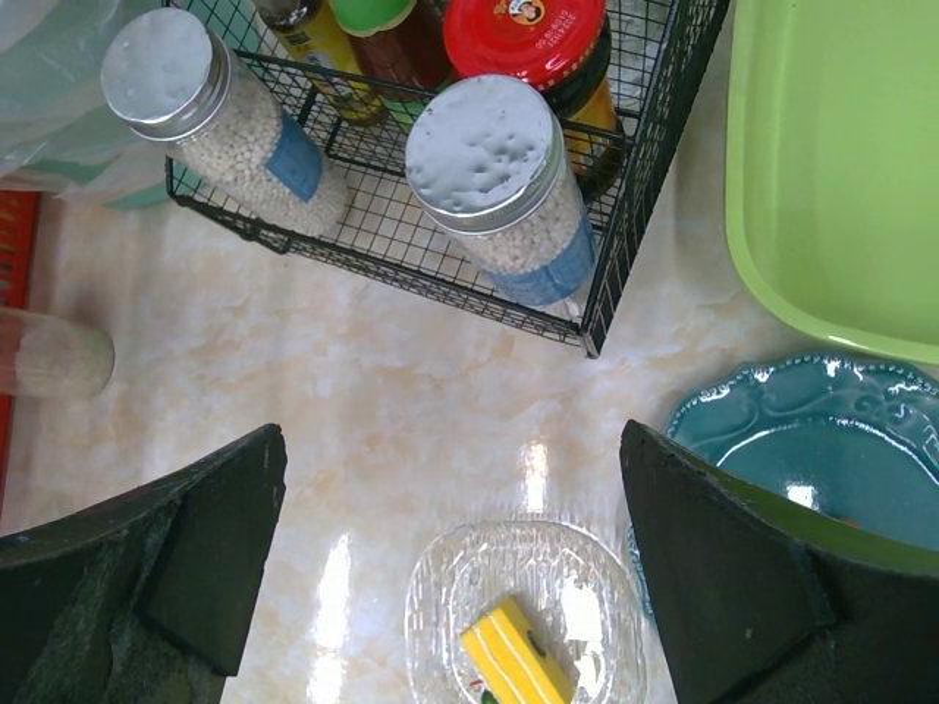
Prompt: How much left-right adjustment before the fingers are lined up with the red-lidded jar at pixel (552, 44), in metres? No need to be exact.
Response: 0.04 m to the right

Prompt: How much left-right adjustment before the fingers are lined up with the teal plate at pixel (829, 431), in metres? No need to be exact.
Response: 0.20 m to the right

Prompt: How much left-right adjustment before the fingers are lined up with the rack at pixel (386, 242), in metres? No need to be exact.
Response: 0.06 m to the left

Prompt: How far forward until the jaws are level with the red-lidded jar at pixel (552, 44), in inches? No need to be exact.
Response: 6 in

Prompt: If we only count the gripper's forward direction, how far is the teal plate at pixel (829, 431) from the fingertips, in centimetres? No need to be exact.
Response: 9 cm

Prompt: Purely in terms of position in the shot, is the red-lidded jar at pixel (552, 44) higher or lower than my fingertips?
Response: higher

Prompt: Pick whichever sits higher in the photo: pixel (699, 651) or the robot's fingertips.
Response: the robot's fingertips

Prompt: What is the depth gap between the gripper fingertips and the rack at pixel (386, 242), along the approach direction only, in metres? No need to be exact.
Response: 0.25 m

